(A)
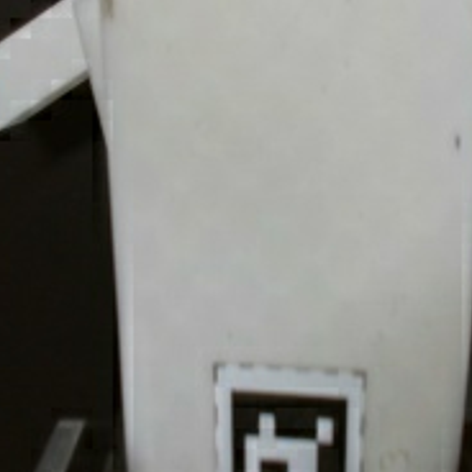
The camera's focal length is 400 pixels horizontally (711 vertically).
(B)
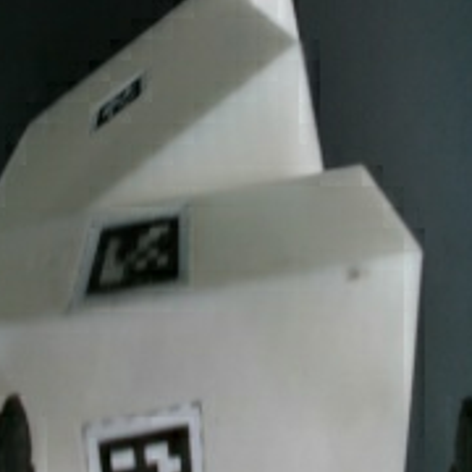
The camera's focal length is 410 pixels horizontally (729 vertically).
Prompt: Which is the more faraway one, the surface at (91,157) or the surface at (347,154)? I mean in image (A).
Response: Between the surface at (91,157) and the surface at (347,154), the greater distance from the camera belongs to the surface at (91,157).

